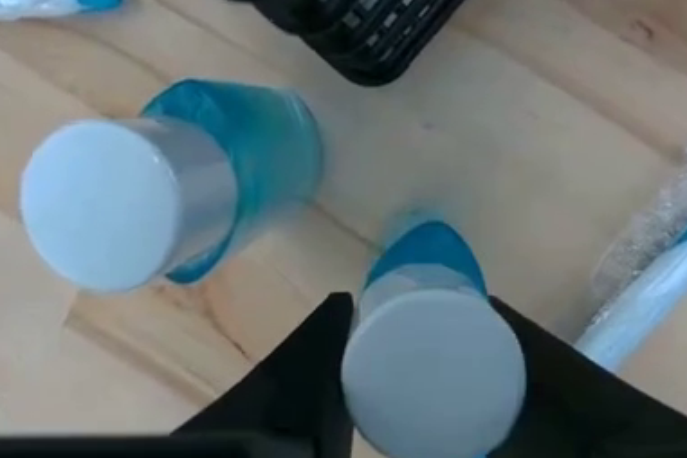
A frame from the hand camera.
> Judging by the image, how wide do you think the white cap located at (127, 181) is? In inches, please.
1.1
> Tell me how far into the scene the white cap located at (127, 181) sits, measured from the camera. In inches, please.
2.8
